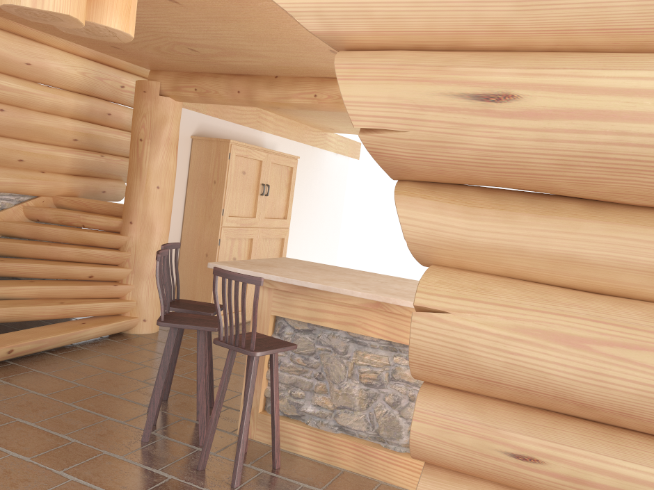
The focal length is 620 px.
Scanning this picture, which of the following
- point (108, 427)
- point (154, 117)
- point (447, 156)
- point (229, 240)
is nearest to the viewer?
point (447, 156)

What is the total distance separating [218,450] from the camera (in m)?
4.33

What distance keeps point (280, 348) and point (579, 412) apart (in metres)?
2.14

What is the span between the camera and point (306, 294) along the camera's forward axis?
4328 mm

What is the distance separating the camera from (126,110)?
27.6 feet

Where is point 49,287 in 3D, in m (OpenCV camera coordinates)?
(-2.89, 0.44, 6.47)

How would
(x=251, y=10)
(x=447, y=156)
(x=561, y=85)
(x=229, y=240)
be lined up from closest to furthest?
(x=561, y=85) < (x=447, y=156) < (x=251, y=10) < (x=229, y=240)

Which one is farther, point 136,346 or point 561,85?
point 136,346

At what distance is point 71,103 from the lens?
7527mm

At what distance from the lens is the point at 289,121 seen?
393 inches

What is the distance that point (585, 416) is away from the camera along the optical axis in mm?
2174

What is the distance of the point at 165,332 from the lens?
7.42m

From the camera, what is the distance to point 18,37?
6824 mm

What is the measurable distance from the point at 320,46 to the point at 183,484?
133 inches

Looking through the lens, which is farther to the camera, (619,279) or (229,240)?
(229,240)

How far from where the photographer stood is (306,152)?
10710mm

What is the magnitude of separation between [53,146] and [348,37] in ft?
19.8

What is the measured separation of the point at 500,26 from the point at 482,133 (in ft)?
1.39

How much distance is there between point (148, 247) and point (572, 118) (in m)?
5.94

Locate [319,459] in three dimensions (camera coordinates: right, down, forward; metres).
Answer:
(-0.05, 1.51, 4.36)

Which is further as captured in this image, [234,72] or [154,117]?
[154,117]

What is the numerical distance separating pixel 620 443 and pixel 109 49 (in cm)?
578

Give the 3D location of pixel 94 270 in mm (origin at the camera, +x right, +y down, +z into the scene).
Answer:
(-2594, 279, 6911)
